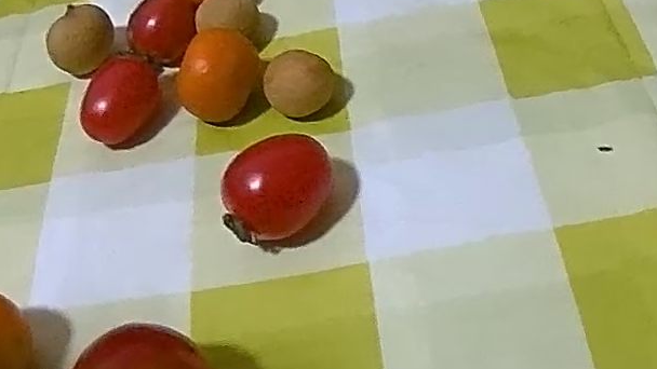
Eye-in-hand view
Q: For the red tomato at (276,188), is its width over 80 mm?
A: No.
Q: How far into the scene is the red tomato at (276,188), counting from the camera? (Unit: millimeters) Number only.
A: 241
